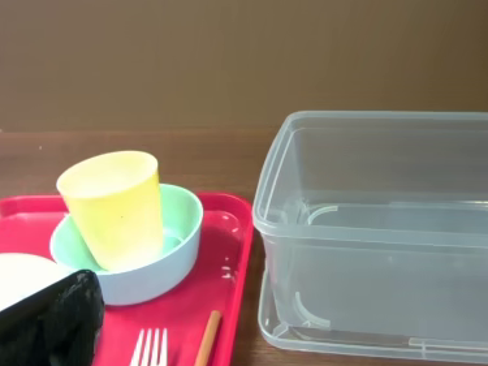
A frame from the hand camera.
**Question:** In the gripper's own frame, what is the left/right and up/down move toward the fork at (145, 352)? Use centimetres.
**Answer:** 11 left, 18 down

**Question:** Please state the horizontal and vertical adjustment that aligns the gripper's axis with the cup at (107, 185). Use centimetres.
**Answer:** 16 left, 10 down

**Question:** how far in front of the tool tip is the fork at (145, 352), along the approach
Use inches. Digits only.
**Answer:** 5

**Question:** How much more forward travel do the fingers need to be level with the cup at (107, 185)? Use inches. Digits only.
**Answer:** 8

